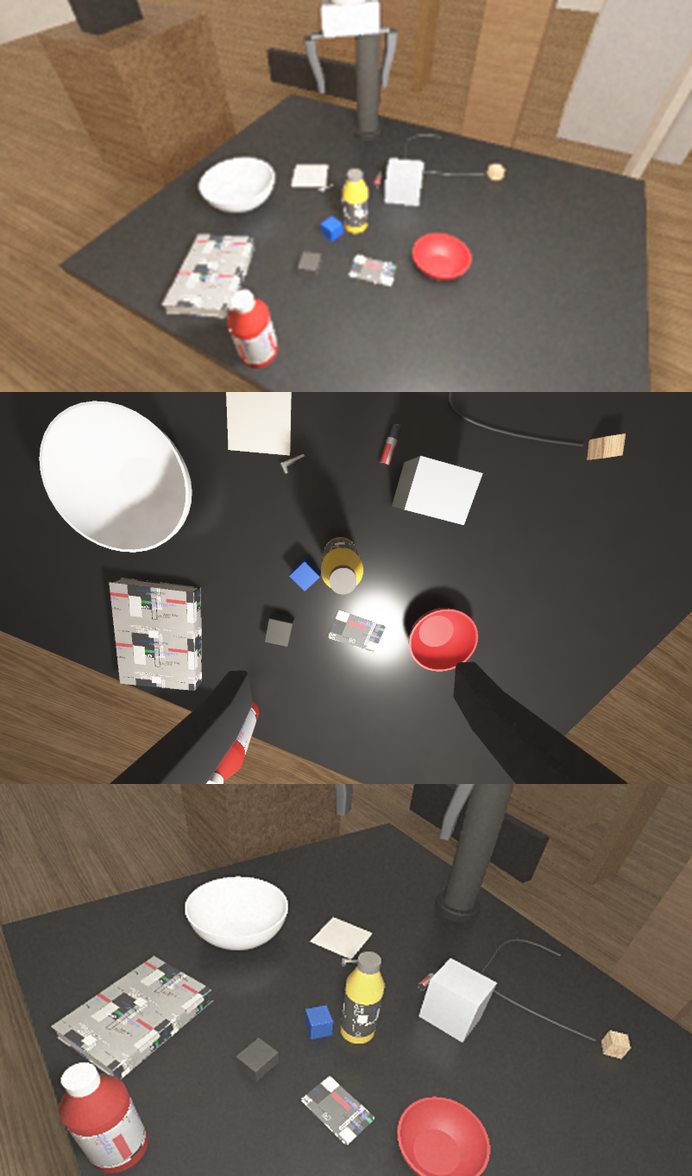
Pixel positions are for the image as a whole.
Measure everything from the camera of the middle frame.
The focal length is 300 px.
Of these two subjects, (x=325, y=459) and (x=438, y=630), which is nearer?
(x=325, y=459)

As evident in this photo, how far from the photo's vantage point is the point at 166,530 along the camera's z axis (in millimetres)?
409

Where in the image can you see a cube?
(305,573)

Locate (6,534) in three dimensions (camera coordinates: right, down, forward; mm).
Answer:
(-497, -77, 429)

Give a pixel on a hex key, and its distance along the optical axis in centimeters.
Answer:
(291,462), 40.9 centimeters

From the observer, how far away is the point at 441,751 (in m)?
0.591

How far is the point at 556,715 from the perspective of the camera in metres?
0.574

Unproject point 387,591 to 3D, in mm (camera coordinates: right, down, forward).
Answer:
(66, 5, 480)

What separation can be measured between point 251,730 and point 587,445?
67.5 centimetres

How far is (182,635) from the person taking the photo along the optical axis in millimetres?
463

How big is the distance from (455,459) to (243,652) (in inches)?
17.69

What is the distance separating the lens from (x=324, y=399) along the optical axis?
0.393 metres

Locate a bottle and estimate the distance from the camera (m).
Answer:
(342, 565), 0.327 m

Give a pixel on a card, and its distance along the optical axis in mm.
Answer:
[356,631], 500 mm

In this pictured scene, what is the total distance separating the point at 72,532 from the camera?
1.419 ft

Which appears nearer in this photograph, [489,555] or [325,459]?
[325,459]

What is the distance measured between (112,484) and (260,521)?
203mm

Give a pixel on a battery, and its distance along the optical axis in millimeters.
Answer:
[390,444], 400 millimeters

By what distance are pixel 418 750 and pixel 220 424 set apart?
2.142ft

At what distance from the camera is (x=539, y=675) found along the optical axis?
54.3 centimetres

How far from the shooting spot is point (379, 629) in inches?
19.70

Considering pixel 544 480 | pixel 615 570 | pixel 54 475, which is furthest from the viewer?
pixel 615 570

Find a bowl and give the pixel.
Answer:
(443,638)
